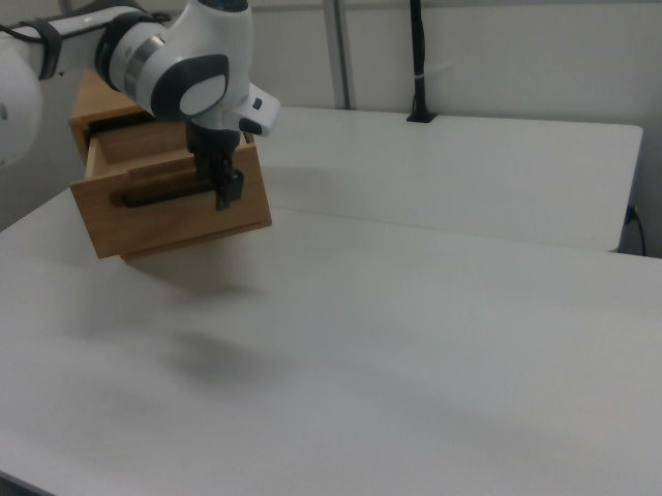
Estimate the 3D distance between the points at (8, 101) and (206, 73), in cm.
24.2
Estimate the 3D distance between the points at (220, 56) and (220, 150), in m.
0.175
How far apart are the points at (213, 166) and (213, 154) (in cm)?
3.9
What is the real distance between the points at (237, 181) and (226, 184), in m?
0.017
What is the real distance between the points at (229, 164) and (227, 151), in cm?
2.5
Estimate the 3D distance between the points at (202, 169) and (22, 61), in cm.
44.4
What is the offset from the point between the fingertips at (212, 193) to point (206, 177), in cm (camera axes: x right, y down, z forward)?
-1.3, -2.8, 1.2
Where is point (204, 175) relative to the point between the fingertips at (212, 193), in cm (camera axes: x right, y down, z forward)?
-1.5, -3.1, 0.6
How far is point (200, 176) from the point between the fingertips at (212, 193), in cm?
3.6
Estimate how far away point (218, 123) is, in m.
0.852
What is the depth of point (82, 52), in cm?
73.5
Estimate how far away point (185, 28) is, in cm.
72.5
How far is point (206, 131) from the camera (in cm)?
87.3
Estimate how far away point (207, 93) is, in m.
0.754
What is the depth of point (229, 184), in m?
0.918
